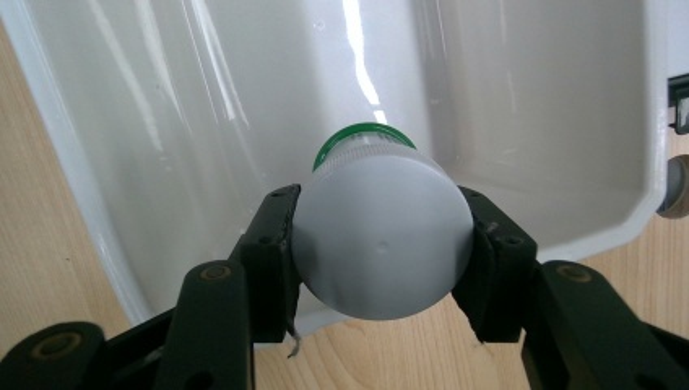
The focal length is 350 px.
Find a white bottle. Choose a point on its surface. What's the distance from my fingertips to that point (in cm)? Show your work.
Where the fingertips would meet: at (371, 215), depth ≈ 11.2 cm
White bottle: at (384, 233), depth ≈ 8.1 cm
Forward = object depth - fingertip depth = 8.1 - 11.2 = -3.1 cm
Right of the fingertips ≈ 0.0 cm
Down from the fingertips ≈ 0.2 cm
Straight-line distance = sqrt(forward^2 + right^2 + down^2) = sqrt((-3.1)^2 + 0.0^2 + 0.2^2) = 3.1 cm
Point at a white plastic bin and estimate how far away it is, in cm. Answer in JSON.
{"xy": [197, 93], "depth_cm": 21.2}
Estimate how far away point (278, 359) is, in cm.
25.2
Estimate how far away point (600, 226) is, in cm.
12.6
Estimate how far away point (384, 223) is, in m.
0.081
